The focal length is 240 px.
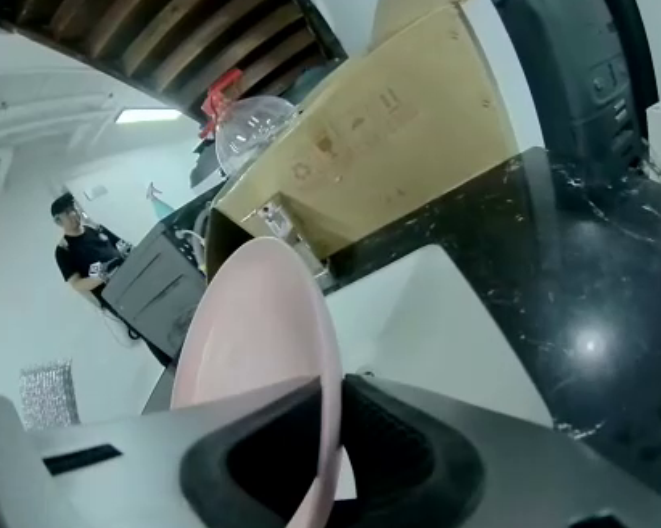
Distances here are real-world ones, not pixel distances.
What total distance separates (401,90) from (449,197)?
0.200m

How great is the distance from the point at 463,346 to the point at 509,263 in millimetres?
111

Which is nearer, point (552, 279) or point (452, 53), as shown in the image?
point (552, 279)

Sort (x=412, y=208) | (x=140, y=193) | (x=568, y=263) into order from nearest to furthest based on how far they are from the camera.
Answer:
(x=568, y=263) → (x=412, y=208) → (x=140, y=193)

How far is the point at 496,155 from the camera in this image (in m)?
0.370

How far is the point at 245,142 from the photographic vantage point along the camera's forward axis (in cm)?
51.6

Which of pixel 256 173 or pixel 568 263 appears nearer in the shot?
pixel 568 263

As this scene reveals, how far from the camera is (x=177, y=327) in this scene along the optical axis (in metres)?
0.827

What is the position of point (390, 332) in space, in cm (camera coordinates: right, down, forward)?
(6.9, 8.0, 27.0)

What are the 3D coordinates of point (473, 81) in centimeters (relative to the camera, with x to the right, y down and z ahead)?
(22.4, -29.1, 29.1)

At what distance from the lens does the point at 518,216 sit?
0.867 ft

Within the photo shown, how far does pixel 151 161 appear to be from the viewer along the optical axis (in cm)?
271.5

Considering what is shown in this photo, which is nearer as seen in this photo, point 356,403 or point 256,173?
point 356,403

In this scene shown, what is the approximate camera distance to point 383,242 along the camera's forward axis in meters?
0.426

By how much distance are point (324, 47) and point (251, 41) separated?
0.632 meters

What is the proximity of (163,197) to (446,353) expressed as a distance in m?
1.190

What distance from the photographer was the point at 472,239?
0.293m

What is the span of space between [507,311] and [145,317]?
42.88 inches

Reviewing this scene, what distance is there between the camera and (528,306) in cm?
18.0

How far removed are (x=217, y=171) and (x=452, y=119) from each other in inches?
49.91

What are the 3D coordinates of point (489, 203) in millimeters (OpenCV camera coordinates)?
(243, -92, 321)

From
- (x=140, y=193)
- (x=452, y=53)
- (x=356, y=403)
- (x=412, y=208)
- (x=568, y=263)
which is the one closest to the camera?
(x=356, y=403)

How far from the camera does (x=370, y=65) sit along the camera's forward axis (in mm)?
286
